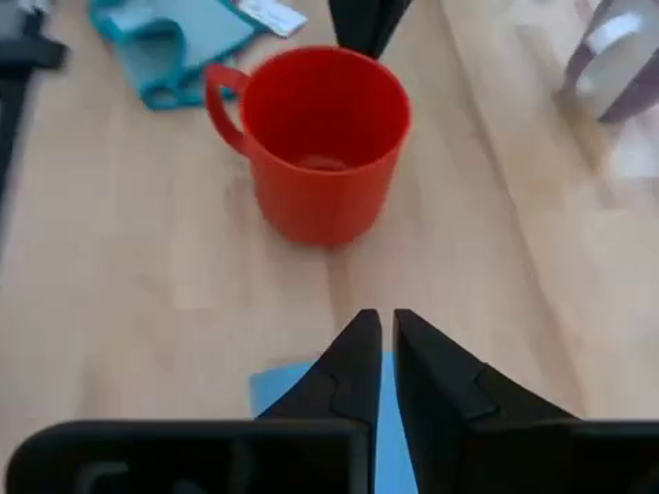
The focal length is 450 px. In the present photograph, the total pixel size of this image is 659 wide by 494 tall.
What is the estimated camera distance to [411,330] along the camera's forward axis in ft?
0.300

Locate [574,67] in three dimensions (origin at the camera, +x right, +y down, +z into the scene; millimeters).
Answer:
(173, -127, 305)

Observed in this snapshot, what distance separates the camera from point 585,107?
0.352 metres

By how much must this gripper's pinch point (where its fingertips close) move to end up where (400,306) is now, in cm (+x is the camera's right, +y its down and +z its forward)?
(2.8, 1.8, 16.5)

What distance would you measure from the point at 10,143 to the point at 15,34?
104 millimetres

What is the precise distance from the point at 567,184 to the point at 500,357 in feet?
0.493

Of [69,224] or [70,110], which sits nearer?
[69,224]

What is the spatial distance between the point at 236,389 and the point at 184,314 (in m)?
0.053

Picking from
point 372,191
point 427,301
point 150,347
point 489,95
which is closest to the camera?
point 372,191

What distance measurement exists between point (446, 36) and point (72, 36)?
30.9cm

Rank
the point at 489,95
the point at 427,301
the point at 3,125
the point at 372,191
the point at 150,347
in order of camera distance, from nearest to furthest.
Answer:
the point at 372,191
the point at 150,347
the point at 427,301
the point at 3,125
the point at 489,95

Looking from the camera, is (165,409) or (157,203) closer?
(165,409)

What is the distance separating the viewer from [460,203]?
1.020ft

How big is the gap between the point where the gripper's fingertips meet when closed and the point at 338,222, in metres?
0.146

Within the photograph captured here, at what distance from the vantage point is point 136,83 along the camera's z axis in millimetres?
330

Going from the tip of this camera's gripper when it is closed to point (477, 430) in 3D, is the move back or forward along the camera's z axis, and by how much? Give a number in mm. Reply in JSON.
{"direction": "back", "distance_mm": 55}

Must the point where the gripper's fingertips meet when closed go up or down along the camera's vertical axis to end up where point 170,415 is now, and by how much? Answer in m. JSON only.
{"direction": "down", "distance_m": 0.070}

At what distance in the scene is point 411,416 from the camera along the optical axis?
0.082 m

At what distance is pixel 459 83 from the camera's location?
0.365 metres

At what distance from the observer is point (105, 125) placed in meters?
0.321

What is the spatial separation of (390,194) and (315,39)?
163 millimetres

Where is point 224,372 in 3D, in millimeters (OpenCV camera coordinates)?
(-58, 70, 249)

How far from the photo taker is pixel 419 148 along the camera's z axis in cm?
33.0

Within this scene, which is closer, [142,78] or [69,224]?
[69,224]

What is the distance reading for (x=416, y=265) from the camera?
0.941 feet

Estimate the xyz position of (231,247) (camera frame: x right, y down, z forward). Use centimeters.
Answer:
(-6.1, 0.1, 28.4)

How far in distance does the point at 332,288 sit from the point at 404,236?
61 mm
